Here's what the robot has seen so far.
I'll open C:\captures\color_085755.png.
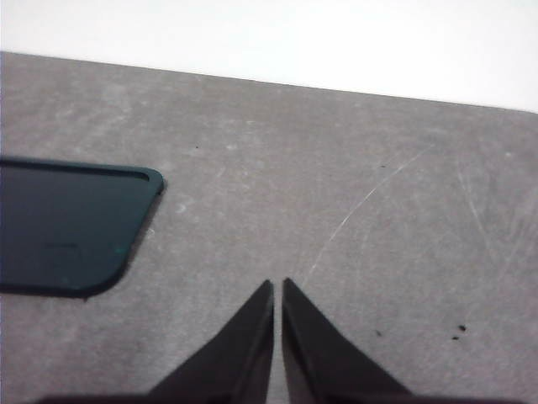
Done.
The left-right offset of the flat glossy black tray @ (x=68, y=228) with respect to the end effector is 6.5 inches to the left.
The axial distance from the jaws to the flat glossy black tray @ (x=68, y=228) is 6.7 inches.
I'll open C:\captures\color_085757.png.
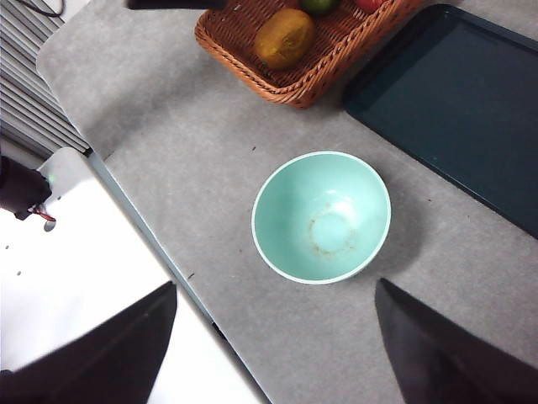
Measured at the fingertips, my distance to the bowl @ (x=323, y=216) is 10.2 inches.
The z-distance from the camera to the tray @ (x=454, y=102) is 14.8 inches.
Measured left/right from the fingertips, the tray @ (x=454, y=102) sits 6.9 inches to the right.
